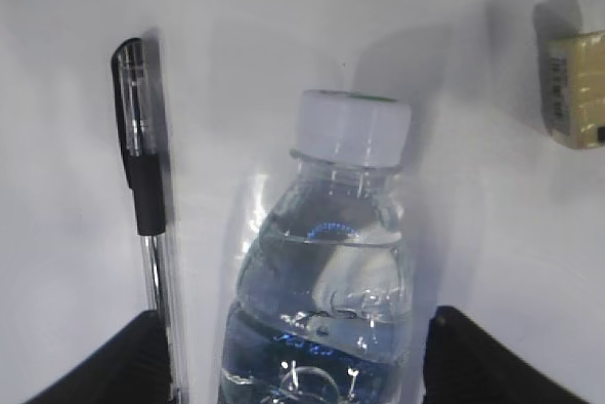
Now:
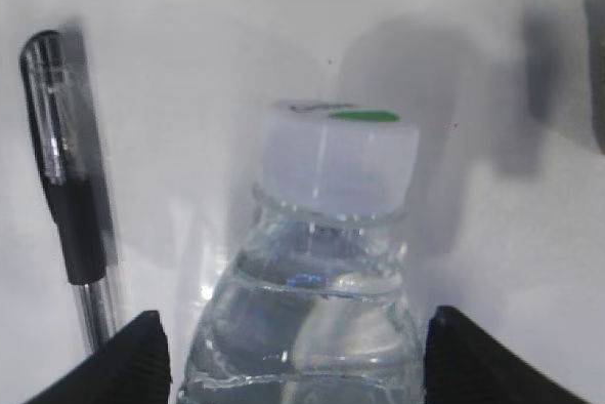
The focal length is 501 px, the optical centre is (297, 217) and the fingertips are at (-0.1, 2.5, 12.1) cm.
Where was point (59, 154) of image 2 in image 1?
[138, 132]
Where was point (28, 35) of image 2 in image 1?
[120, 42]
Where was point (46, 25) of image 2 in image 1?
[133, 34]
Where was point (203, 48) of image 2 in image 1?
[251, 51]
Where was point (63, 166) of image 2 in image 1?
[140, 142]
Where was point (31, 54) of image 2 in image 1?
[121, 56]
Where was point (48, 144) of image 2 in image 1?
[130, 124]
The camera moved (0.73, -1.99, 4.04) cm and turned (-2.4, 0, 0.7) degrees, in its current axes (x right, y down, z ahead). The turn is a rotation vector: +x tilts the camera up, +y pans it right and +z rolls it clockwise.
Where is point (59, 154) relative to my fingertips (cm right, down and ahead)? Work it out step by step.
Same point in image 1: (138, 132)
Lens distortion: small
Without the rotation = (138, 132) rotated by (2.4, 0, -0.7) degrees = (136, 112)
Parallax in x = 136 − 59 = 77 px
Pixels from centre = 136 − 297 = -161 px
Depth = (focal length × move right − pixels from centre × move ahead) ÷ parallax = (501 × 0.73 − (-161) × 4.04) ÷ 77 = (365.73 − (-650.44)) ÷ 77 = 1016.17 ÷ 77 = 13.2 cm
Right of the camera = (x − centre x) × depth ÷ focal length = (59 − 297) × 13.2 ÷ 501 = -6.3 cm
Down from the camera = (y − centre y) × depth ÷ focal length = (154 − 217) × 13.2 ÷ 501 = -1.7 cm
From the fingertips = (right, down, depth) − fingertips = (-6.3, -1.7, 13.2) − (-0.1, 2.5, 12.1) = (-6.2, -4.2, 1.1) cm
Between the fingers? no
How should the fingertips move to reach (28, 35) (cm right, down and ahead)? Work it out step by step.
Same point in image 1: (120, 42)
Lens distortion: small
Without the rotation = (120, 42) rotated by (2.4, 0, -0.7) degrees = (115, 20)
Parallax in x = 115 − 28 = 87 px
Pixels from centre = 115 − 297 = -182 px
Depth = (focal length × move right − pixels from centre × move ahead) ÷ parallax = (501 × 0.73 − (-182) × 4.04) ÷ 87 = (365.73 − (-735.28)) ÷ 87 = 1101.01 ÷ 87 = 12.7 cm
Right of the camera = (x − centre x) × depth ÷ focal length = (28 − 297) × 12.7 ÷ 501 = -6.8 cm
Down from the camera = (y − centre y) × depth ÷ focal length = (35 − 217) × 12.7 ÷ 501 = -4.6 cm
From the fingertips = (right, down, depth) − fingertips = (-6.8, -4.6, 12.7) − (-0.1, 2.5, 12.1) = (-6.7, -7.1, 0.6) cm
Between the fingers? no
